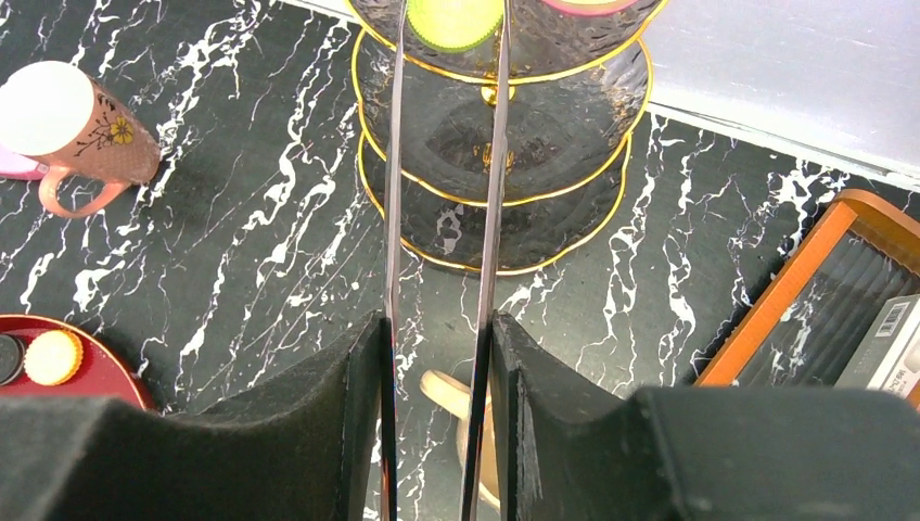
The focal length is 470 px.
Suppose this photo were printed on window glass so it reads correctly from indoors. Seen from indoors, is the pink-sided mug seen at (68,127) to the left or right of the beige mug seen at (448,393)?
Left.
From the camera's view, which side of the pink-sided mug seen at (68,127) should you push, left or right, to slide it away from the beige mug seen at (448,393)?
Right.
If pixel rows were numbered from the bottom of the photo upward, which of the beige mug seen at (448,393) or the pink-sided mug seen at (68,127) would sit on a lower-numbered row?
The beige mug.
